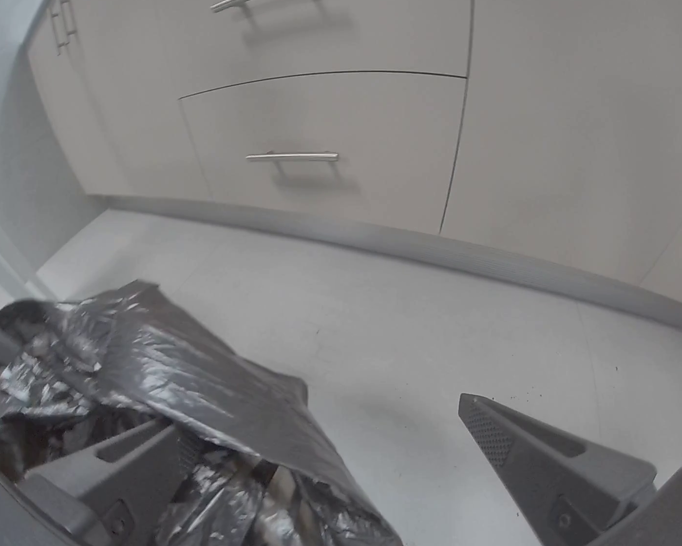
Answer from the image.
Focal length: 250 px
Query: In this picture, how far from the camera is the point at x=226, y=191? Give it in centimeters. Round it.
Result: 45 cm
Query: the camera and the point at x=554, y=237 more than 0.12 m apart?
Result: yes
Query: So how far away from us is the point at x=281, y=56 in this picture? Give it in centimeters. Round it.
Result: 26 cm
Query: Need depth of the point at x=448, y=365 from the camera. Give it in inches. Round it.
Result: 13 in
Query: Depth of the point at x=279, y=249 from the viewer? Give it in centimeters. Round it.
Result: 53 cm
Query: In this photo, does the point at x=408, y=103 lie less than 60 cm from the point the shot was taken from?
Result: yes
